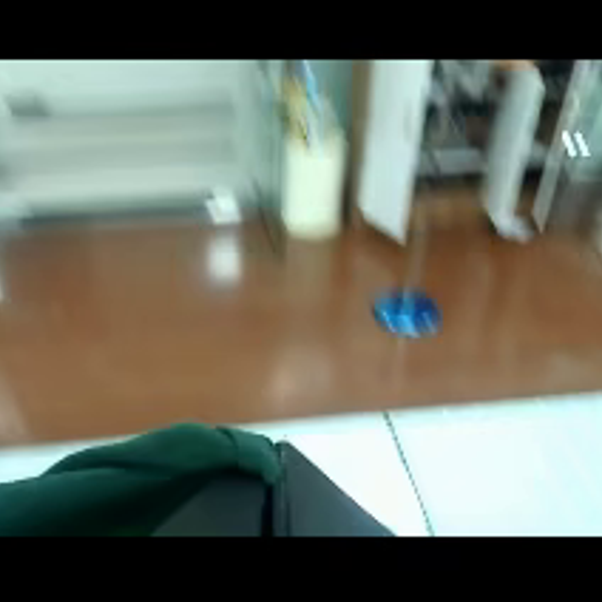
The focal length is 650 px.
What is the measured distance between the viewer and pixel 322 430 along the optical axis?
2.903 feet

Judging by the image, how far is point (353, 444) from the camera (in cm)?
86.3

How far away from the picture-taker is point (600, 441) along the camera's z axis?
887mm

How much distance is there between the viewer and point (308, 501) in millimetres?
149
